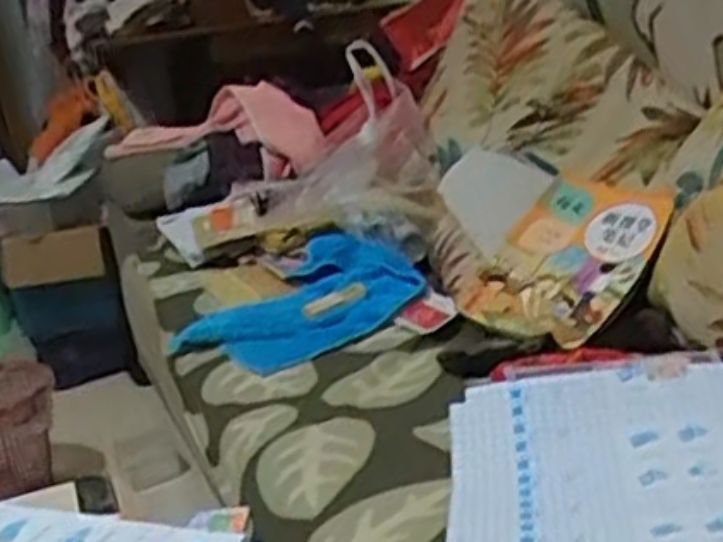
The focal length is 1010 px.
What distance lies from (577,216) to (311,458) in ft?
1.695

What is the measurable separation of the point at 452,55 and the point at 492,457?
1.024 metres

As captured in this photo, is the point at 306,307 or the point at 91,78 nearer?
the point at 306,307

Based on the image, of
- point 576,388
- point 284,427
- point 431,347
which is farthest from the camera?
point 431,347

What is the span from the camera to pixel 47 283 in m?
2.330

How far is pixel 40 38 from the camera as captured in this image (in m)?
2.566

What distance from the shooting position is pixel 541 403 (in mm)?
979

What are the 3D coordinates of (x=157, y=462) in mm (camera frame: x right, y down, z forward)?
(-381, 357, 1897)

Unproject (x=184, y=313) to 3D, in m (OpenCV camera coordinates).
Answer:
(-0.273, 0.065, 1.567)

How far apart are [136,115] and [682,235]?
1.642 meters

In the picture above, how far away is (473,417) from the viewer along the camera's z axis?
0.974 m

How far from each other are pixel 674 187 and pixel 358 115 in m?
0.666

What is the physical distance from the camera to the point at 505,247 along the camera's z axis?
1.308 metres

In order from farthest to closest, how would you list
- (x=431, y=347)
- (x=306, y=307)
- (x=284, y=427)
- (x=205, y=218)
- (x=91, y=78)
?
(x=91, y=78) > (x=205, y=218) > (x=306, y=307) > (x=431, y=347) > (x=284, y=427)

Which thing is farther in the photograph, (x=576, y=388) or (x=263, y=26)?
(x=263, y=26)

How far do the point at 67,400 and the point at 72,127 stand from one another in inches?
25.51

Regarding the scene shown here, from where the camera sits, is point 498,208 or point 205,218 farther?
point 205,218

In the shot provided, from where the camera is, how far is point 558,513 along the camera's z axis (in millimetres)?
863

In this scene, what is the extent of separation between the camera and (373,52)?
1800mm

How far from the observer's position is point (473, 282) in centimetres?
130.9

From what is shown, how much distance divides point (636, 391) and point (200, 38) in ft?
5.572

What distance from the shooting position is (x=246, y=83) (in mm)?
1945

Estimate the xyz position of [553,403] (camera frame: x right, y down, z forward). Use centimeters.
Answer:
(18.8, 13.0, 97.9)
